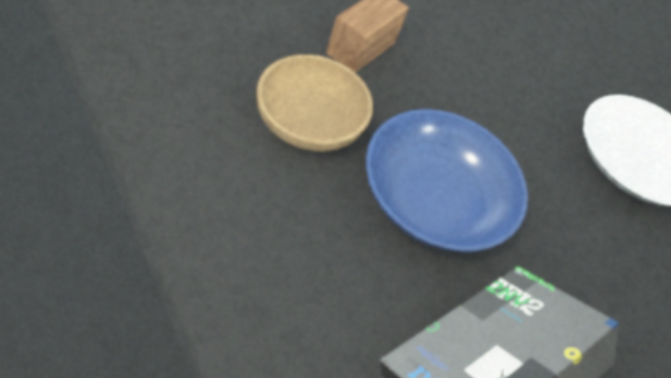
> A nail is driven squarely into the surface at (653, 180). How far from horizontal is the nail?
About 90 deg
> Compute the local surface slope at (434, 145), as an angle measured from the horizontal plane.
About 34 deg
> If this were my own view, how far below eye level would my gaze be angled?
About 54 deg
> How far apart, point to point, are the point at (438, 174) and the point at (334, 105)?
About 104 mm
